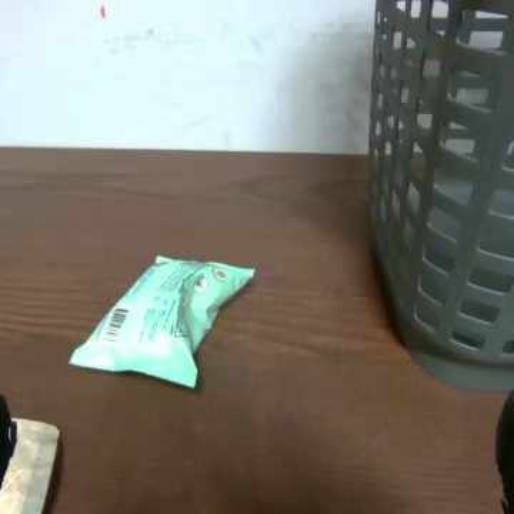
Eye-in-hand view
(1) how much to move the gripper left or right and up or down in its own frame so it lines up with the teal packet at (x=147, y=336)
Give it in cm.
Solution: 5 centimetres left, then 10 centimetres down
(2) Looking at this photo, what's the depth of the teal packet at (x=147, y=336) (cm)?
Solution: 29 centimetres
